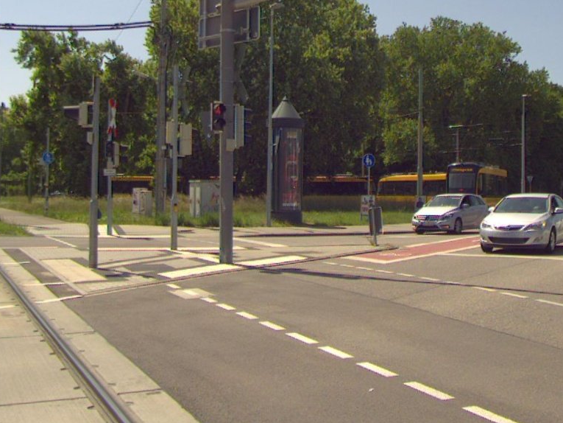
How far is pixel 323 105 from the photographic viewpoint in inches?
2167

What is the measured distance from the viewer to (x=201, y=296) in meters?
9.70

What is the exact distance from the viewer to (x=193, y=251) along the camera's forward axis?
642 inches

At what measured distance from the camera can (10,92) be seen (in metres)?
56.7

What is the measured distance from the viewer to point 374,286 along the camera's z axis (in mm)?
10707

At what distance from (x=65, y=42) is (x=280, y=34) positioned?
16524 mm

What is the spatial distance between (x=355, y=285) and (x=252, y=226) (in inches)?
619

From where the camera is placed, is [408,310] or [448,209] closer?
[408,310]

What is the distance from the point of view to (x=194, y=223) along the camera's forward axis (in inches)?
1110

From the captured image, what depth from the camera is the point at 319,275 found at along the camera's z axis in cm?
1211

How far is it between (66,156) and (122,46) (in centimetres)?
966

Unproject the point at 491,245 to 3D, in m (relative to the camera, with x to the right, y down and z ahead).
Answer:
(5.47, 0.83, 19.01)

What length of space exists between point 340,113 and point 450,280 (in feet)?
175

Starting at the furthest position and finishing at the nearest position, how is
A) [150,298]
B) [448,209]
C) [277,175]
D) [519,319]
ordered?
[277,175]
[448,209]
[150,298]
[519,319]

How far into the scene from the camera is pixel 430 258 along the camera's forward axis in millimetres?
15142

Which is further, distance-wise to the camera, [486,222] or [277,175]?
[277,175]

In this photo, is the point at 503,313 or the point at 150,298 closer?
the point at 503,313

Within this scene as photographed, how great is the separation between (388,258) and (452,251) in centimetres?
255

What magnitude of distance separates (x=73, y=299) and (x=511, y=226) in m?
11.7

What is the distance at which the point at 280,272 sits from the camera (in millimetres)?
12474

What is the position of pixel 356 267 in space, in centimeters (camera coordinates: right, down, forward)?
(138, 97, 1338)

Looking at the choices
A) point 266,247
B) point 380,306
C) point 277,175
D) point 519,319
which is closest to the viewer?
point 519,319

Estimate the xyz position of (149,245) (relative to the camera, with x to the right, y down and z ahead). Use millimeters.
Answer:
(-3315, 792, 18114)
